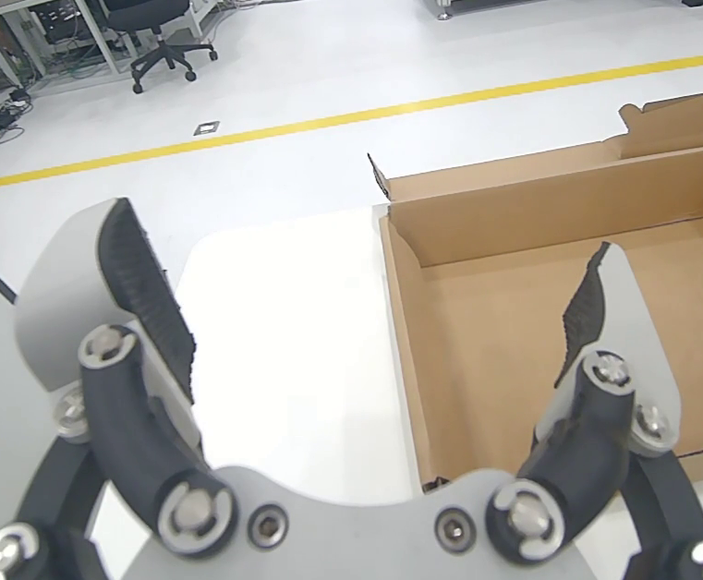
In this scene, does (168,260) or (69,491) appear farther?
(168,260)

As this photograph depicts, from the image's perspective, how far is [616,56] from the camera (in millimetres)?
1960

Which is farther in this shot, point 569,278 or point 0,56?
point 0,56

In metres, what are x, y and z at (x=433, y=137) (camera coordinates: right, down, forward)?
(0.351, -0.645, 1.804)

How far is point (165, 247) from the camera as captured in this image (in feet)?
5.470

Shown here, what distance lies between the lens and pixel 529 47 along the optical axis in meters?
2.163

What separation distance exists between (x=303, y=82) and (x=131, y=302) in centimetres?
258.0

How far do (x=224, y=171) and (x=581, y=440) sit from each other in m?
2.030

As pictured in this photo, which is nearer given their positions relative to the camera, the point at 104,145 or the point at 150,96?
the point at 104,145

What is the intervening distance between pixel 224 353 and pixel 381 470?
0.542 ft

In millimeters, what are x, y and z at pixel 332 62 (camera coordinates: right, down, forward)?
(-118, -1362, 2489)

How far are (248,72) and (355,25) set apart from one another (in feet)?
2.748

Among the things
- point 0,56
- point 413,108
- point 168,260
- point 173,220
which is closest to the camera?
point 168,260

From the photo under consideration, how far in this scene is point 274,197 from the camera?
1.742 meters

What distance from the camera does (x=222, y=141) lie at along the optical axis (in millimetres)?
2100

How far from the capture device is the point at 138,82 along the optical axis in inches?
108.42

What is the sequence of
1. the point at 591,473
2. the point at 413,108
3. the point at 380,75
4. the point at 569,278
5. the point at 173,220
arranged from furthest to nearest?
the point at 380,75 > the point at 413,108 > the point at 173,220 > the point at 569,278 > the point at 591,473

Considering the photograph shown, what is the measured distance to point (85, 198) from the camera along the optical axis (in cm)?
201.2

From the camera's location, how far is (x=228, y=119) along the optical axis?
7.384 ft

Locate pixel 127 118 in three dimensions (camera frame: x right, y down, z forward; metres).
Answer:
(-1.340, -1.012, 2.511)

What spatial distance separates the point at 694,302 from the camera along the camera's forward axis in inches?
12.93

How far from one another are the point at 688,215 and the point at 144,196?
199.3cm

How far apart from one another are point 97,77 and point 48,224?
186.3 centimetres
